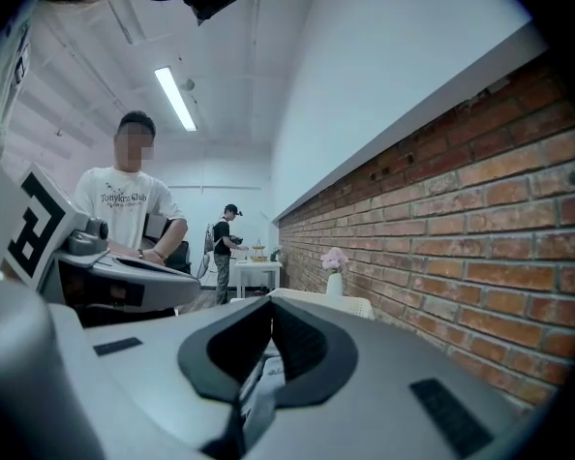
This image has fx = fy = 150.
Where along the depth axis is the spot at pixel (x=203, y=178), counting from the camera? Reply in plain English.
Around 2.65 metres.
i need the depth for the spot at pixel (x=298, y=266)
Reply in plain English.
The spot at pixel (x=298, y=266) sits about 1.60 metres away.
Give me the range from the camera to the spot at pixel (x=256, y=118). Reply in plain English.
I'd say 2.11 metres.
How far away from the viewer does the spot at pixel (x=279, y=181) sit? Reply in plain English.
About 2.01 metres.
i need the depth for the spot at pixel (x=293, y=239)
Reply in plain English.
1.82 metres, roughly.
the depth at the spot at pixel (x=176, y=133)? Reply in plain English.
About 2.26 metres.
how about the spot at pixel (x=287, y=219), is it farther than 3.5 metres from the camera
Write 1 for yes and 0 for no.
0
